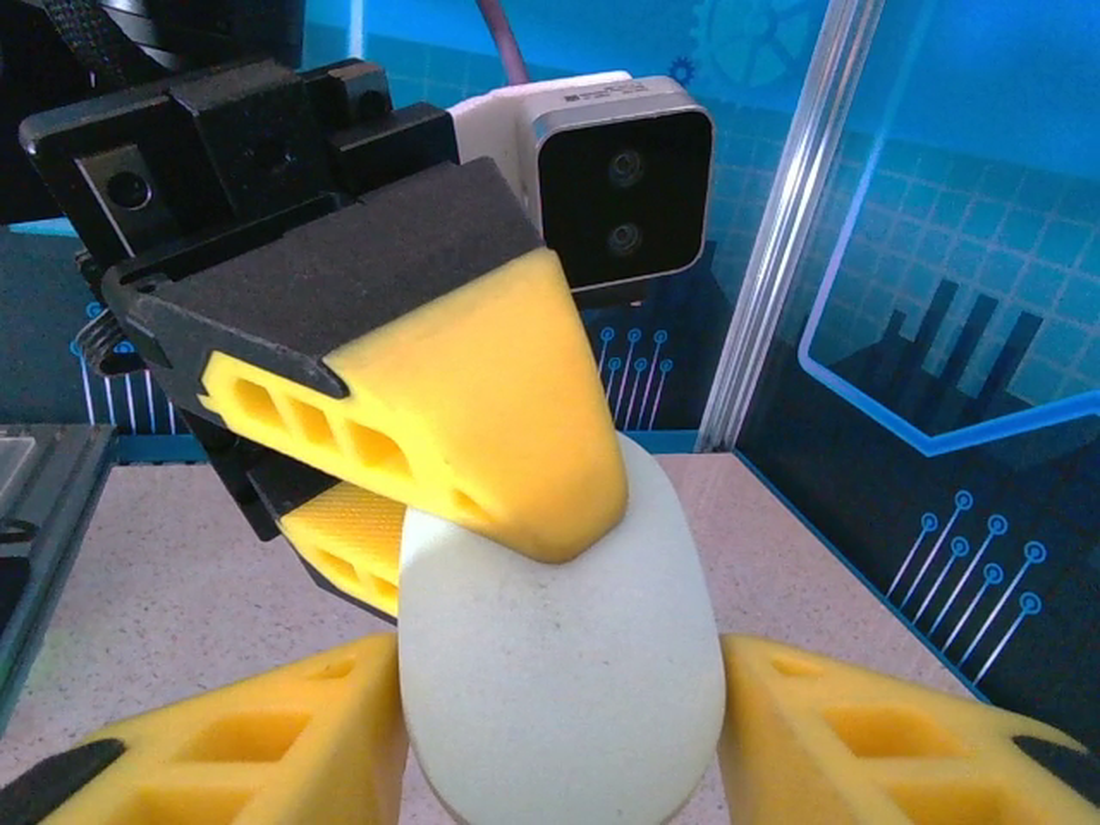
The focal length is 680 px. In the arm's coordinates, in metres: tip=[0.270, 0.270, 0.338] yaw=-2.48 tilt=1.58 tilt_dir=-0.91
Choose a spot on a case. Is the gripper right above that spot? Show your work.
Case: pixel (559, 686)
Going straight down, the gripper lands at: (562, 669)
Error right in the image ~ -0.002 m
Error up in the image ~ -0.011 m
Image right, in the arm's axes = (cos(yaw), sin(yaw)) = (cos(-2.48), sin(-2.48)) = (-0.789, -0.614)
Image up, in the arm's axes = (-sin(yaw), cos(yaw)) = (0.614, -0.789)
Move = error right * image right + error up * image up = -0.002 * (-0.789, -0.614) + (-0.011) * (0.614, -0.789) = (-0.005, 0.010) m
Goal = tip + move = (0.270, 0.270) + (-0.005, 0.010) = (0.265, 0.280) m
Distance to move = sqrt((-0.005)**2 + 0.010**2) = 0.011 m
Lined up (within 0.02 m)? 0.011 < 0.02, so yes
